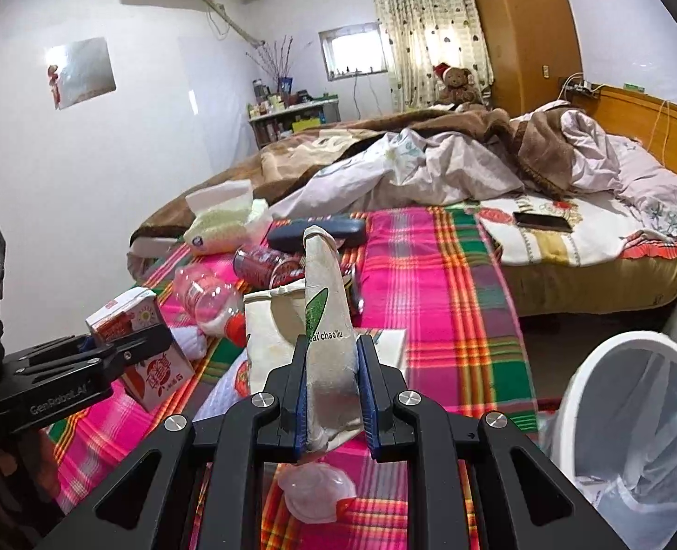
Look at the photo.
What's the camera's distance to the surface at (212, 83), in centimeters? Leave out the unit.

167.1

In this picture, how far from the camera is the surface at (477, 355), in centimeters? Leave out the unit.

21.7

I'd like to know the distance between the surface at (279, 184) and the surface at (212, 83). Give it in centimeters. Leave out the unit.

180.4

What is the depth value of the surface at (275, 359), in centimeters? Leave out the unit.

12.3

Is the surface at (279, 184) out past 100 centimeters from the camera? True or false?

False

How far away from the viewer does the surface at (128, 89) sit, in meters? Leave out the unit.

1.011

